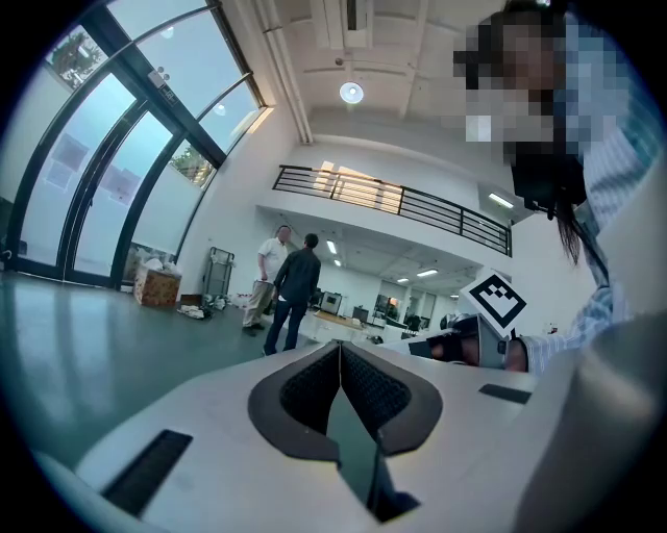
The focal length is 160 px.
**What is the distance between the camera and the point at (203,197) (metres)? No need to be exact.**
2.17m.

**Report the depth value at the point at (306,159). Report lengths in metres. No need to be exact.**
3.80m.

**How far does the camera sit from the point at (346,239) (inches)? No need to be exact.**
186in.

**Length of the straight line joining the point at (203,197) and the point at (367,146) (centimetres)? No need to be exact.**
409cm.

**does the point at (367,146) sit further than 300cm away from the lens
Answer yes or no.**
Yes.

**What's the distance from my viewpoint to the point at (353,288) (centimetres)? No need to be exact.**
592cm.

